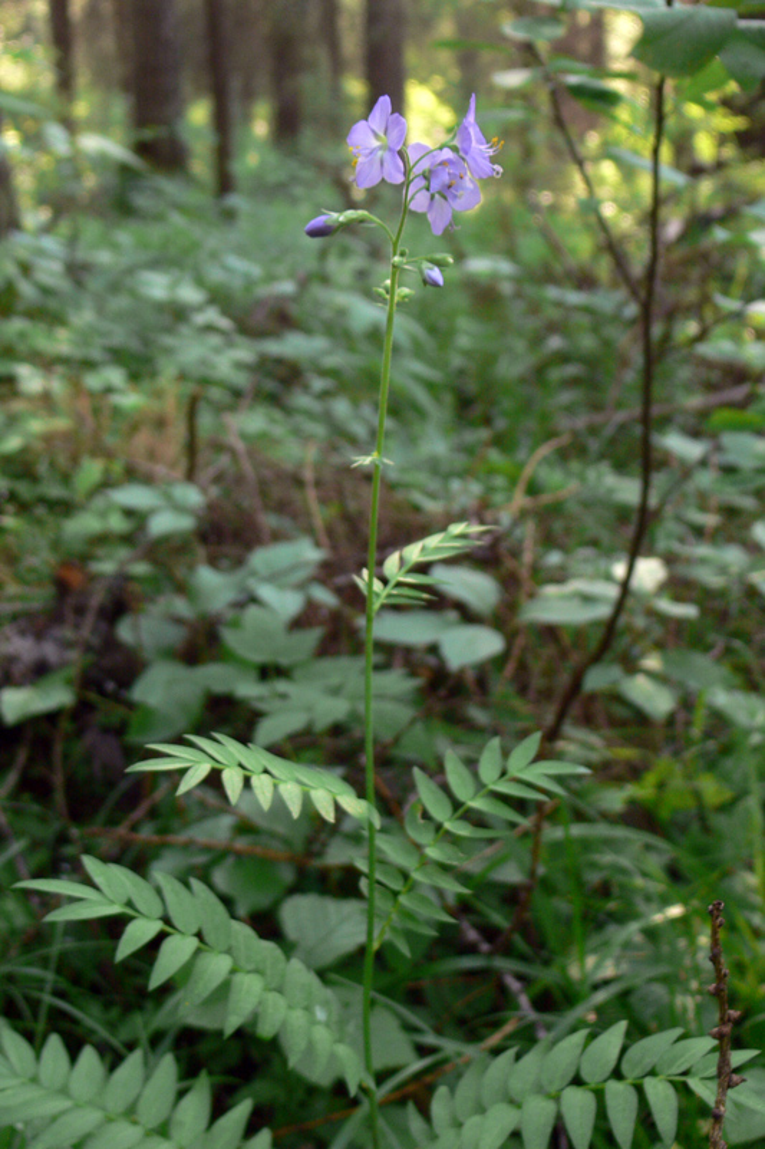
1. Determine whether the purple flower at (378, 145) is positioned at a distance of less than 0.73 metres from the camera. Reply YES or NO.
YES.
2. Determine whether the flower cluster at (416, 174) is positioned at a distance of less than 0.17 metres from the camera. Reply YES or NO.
NO.
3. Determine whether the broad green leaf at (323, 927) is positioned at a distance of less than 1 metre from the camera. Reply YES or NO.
YES.
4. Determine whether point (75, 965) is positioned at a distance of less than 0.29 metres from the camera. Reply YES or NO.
NO.
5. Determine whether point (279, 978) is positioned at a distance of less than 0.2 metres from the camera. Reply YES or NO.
NO.
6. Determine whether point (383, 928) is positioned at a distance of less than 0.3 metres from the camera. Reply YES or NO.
NO.
